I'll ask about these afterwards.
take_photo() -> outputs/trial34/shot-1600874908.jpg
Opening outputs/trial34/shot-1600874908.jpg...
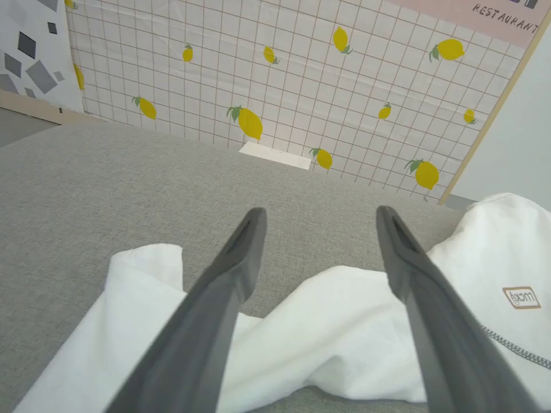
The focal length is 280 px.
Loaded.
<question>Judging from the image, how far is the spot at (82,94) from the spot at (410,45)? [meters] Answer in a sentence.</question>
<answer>The 3D distance between the spot at (82,94) and the spot at (410,45) comes to 1.03 m.</answer>
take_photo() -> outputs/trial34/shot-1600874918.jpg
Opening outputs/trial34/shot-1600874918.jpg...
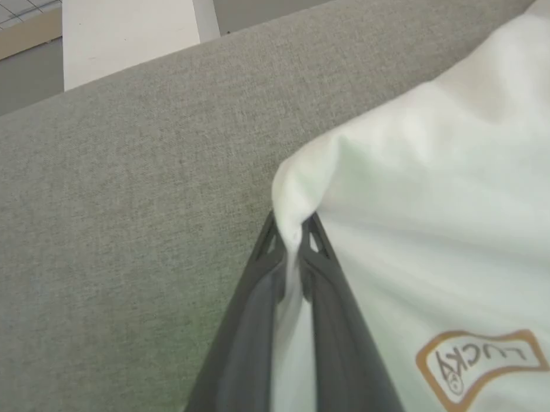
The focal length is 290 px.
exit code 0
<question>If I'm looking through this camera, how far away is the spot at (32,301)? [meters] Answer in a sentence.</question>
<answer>From the lens, the spot at (32,301) is about 0.14 m away.</answer>
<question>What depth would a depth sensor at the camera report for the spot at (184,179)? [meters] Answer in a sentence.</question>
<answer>Seen from the camera, the spot at (184,179) lies at a depth of 0.14 m.</answer>
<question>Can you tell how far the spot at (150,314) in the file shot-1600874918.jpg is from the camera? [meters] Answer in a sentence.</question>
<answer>From the look of it, the spot at (150,314) in the file shot-1600874918.jpg is 0.13 m from the camera.</answer>
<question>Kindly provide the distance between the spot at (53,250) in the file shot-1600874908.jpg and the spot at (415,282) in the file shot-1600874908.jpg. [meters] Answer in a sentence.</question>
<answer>A string stretched from the spot at (53,250) in the file shot-1600874908.jpg to the spot at (415,282) in the file shot-1600874908.jpg would measure 0.26 m.</answer>
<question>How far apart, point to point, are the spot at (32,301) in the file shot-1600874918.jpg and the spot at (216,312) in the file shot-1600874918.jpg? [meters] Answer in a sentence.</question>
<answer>The spot at (32,301) in the file shot-1600874918.jpg and the spot at (216,312) in the file shot-1600874918.jpg are 0.10 m apart.</answer>
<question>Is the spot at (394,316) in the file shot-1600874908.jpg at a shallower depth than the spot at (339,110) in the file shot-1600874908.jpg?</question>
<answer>yep</answer>
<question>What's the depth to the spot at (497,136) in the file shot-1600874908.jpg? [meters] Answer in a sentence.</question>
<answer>From the look of it, the spot at (497,136) in the file shot-1600874908.jpg is 0.89 m from the camera.</answer>
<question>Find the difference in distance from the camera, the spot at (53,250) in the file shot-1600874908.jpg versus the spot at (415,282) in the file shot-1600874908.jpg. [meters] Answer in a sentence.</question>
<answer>Relative to the camera, the spot at (53,250) in the file shot-1600874908.jpg is deeper than the spot at (415,282) in the file shot-1600874908.jpg by 0.16 m.</answer>
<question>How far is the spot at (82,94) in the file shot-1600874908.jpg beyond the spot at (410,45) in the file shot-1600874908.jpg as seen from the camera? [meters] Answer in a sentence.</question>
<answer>Relative to the spot at (410,45) in the file shot-1600874908.jpg, the spot at (82,94) in the file shot-1600874908.jpg is further back by 0.31 m.</answer>
